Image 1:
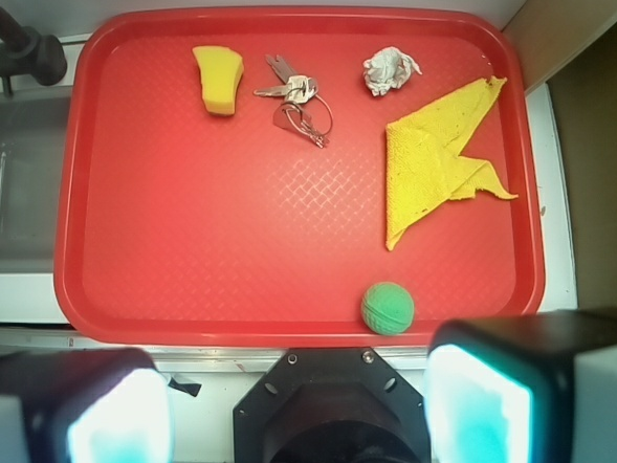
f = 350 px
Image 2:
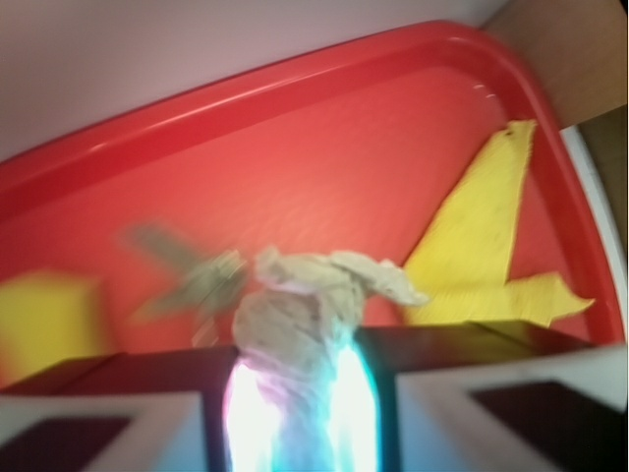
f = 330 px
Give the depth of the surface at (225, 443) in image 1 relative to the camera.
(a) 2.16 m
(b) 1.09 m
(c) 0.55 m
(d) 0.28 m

d

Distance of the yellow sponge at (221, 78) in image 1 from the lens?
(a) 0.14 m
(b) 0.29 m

b

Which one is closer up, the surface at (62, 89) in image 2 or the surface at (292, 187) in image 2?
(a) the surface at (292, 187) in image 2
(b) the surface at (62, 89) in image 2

b

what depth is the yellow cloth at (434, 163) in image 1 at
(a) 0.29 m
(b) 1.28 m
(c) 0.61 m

a

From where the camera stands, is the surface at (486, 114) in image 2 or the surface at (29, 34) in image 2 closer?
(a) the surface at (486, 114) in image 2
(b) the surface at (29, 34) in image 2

b

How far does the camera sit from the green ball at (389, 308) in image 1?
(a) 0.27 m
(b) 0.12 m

a

